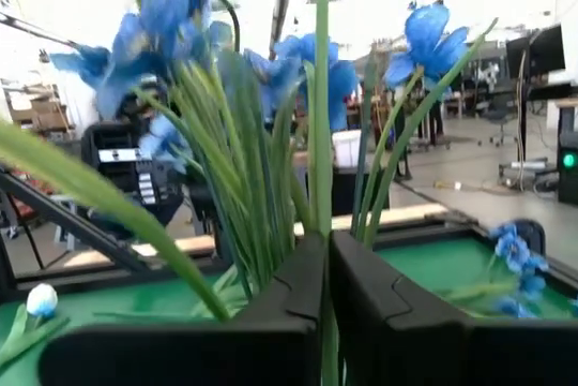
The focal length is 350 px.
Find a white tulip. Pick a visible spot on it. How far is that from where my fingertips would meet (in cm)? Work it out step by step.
Where the fingertips would meet: at (320, 251), depth ≈ 10.9 cm
White tulip: at (43, 299), depth ≈ 44.7 cm
Ahead = object depth − fingertip depth = 44.7 − 10.9 = 33.8 cm
Right of the fingertips ≈ -32.9 cm
Down from the fingertips ≈ 12.1 cm
Straight-line distance = √(ahead² + right² + down²) = √(33.8² + (-32.9)² + 12.1²) = 48.7 cm
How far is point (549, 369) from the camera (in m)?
0.035
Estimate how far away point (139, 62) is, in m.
0.123
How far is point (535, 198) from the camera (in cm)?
300.1
